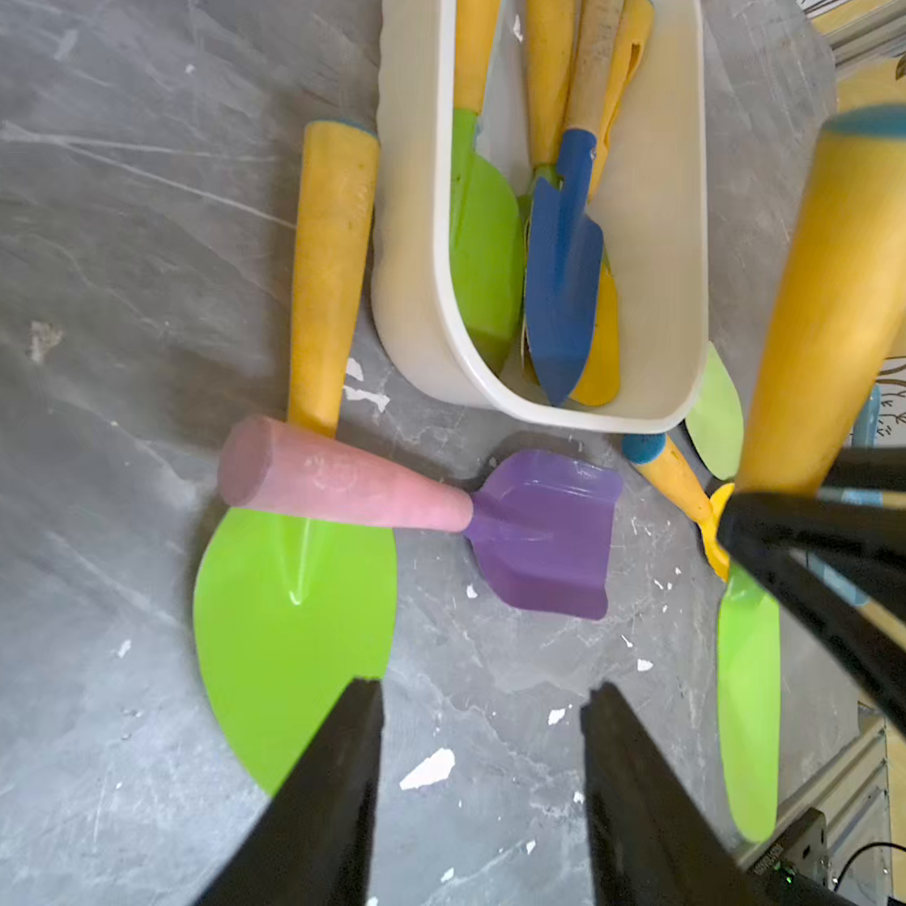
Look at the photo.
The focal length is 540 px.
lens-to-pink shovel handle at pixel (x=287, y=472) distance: 16 cm.
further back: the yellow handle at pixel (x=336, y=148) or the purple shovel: The purple shovel.
